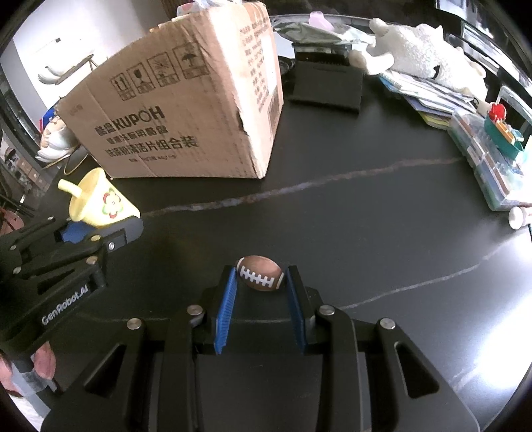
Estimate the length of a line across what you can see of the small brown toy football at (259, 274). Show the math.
Actual span ≈ 2.1 cm
Opposite edges: (256, 289), (263, 256)
Span in pixels = √((263 − 256)² + (289 − 256)²) = 34 px
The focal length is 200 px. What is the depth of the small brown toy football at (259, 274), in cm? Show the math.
Distance from the camera = focal length × actual span / span in pixels = 200 × 2.1 / 34 = 12.4 cm
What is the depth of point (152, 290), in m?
0.155
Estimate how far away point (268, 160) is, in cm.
19.8
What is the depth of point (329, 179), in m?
0.178
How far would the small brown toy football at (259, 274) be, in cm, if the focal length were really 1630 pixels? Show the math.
Distance from the camera = focal length × actual span / span in pixels = 1630 × 2.1 / 34 = 100.7 cm
